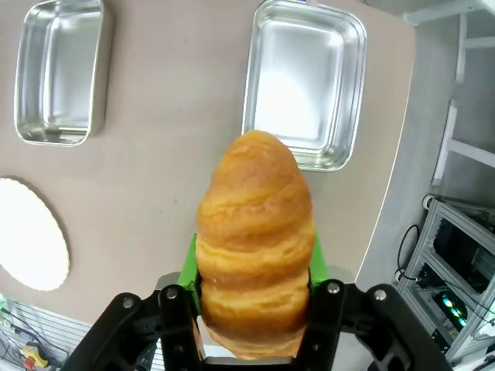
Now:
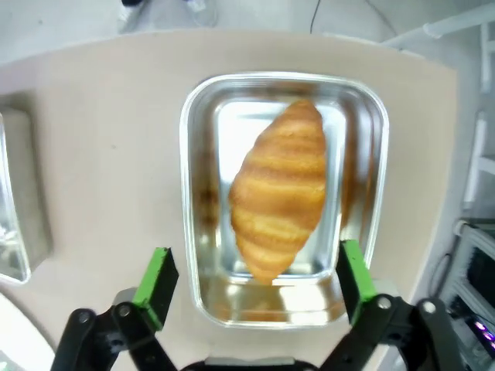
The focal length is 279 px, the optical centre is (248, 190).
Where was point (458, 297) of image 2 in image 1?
[426, 265]
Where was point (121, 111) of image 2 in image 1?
[195, 18]
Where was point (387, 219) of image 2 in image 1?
[368, 113]
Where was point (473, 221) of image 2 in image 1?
[441, 197]
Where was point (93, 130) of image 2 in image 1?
[169, 28]
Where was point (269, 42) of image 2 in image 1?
out of view
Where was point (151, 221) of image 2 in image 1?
[204, 96]
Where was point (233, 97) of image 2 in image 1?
[276, 16]
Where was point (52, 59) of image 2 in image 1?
out of view
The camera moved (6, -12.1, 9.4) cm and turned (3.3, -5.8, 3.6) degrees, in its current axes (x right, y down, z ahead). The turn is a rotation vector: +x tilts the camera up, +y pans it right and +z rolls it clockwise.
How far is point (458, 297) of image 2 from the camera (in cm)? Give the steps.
In image 1: (426, 265)
Lens distortion: too large to triangulate
Depth ≈ 106.3 cm
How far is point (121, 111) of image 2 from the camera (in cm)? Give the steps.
In image 1: (195, 18)
Lens distortion: too large to triangulate
Depth ≈ 20.9 cm
